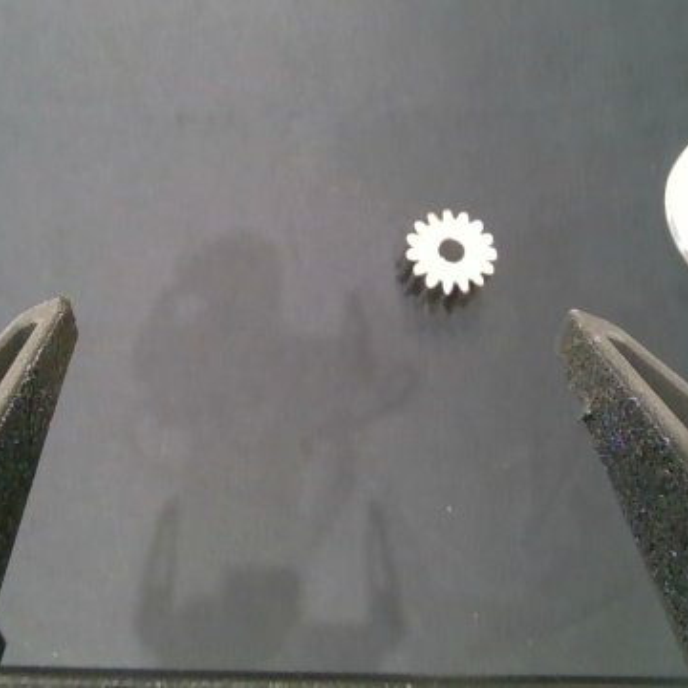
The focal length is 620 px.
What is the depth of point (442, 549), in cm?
32.7
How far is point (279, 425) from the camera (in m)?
0.346
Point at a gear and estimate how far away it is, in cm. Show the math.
Position in the image: (446, 260)
Edge pixels: (416, 295), (475, 220)
Size in the image = sqrt((475 - 416)^2 + (295 - 220)^2) = 95 px
Real size ≈ 5.4 cm
Distance from the camera = focal length * real size / size in the image = 620 * 5.4 / 95 = 35.2 cm
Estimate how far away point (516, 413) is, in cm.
34.9
